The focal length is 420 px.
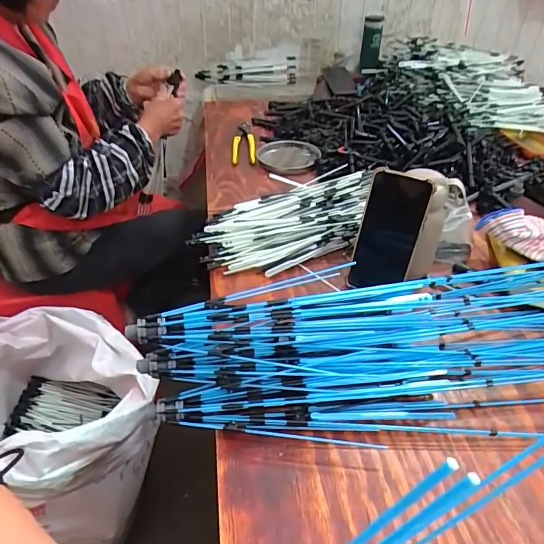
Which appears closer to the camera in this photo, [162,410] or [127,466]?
[162,410]

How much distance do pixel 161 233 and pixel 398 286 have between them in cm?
68.2

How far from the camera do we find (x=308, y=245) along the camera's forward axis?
61.6 cm

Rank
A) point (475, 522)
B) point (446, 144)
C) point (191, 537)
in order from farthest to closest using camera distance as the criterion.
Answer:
point (191, 537), point (446, 144), point (475, 522)

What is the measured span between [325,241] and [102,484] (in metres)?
0.638

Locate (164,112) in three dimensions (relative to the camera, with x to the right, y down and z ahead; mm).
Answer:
(-235, -349, 915)

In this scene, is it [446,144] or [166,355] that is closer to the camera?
[166,355]

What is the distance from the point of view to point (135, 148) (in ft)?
2.653

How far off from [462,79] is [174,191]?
38.58 inches

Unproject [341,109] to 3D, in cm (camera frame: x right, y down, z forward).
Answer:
(18.1, -42.5, 109.7)

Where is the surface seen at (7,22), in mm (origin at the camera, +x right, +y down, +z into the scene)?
(-425, -401, 675)

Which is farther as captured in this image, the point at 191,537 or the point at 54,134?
the point at 191,537

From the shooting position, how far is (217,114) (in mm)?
1019

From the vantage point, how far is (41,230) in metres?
0.829

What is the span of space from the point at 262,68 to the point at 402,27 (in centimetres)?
53.6

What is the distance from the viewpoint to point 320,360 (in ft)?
1.379

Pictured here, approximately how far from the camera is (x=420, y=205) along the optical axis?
1.770 feet

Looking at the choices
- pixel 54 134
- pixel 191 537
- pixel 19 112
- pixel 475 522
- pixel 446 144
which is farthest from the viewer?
pixel 191 537

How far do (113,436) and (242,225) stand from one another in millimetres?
427

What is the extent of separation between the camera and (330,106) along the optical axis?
1.090 meters

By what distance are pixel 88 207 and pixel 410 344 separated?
0.652 metres

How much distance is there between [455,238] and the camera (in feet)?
2.017

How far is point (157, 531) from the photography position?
101.9 centimetres
